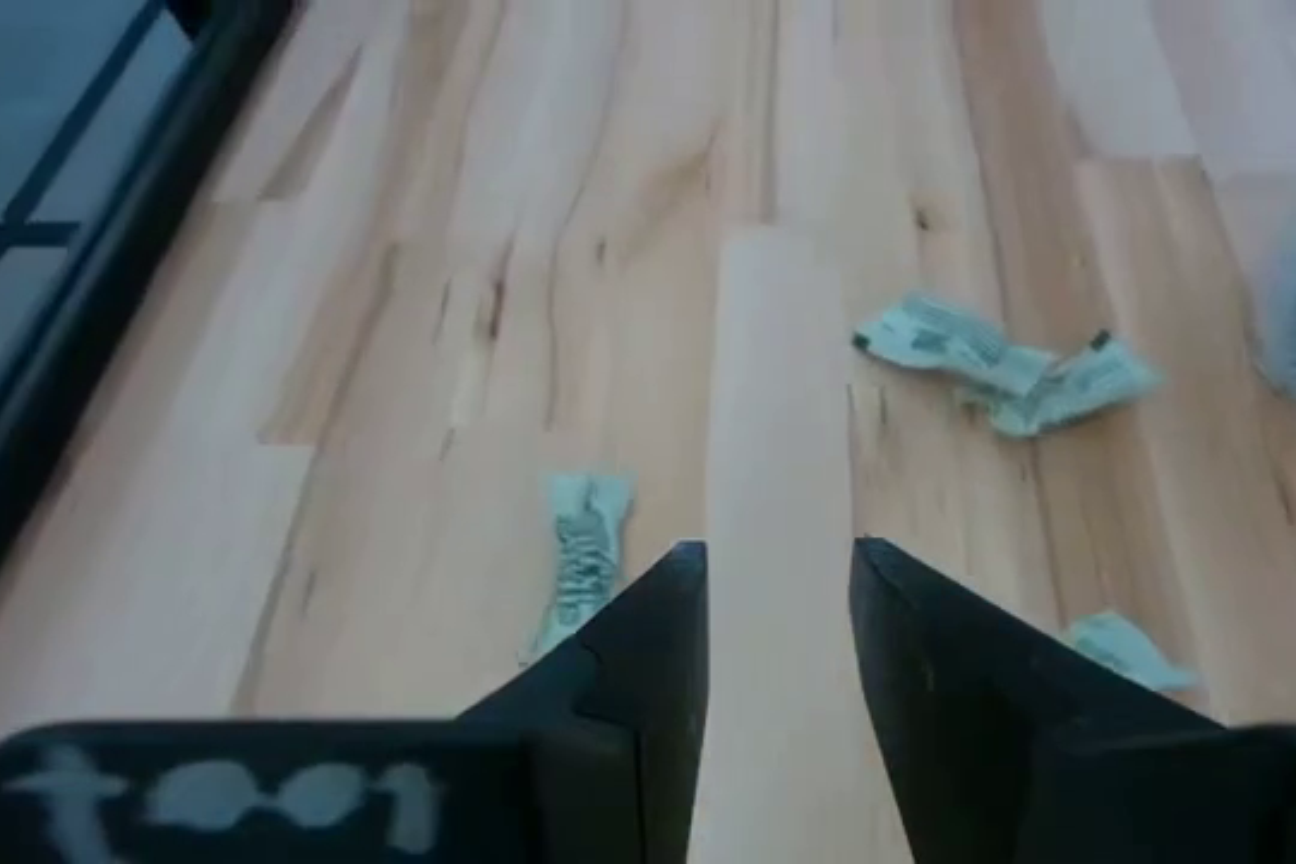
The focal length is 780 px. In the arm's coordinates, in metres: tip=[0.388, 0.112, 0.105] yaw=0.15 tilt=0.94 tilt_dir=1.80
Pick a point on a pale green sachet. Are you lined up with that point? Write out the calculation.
Pale green sachet: at (927, 334)
Spot straight below the gripper: (805, 747)
Error right in the picture ≈ 0.046 m
Error up in the picture ≈ 0.116 m
Picture right, in the arm's axes = (cos(yaw), sin(yaw)) = (cos(0.15), sin(0.15)) = (0.989, 0.149)
Picture up, in the arm's axes = (-sin(yaw), cos(yaw)) = (-0.149, 0.989)
Move = error right × picture right + error up × picture up = 0.046 × (0.989, 0.149) + 0.116 × (-0.149, 0.989) = (0.028, 0.122) m
Goal = tip + move = (0.388, 0.112) + (0.028, 0.122) = (0.416, 0.234) m
Length of the move = √(0.028² + 0.122²) = 0.125 m
Lined up (within 0.02 m)? 0.125 ≥ 0.02, so no
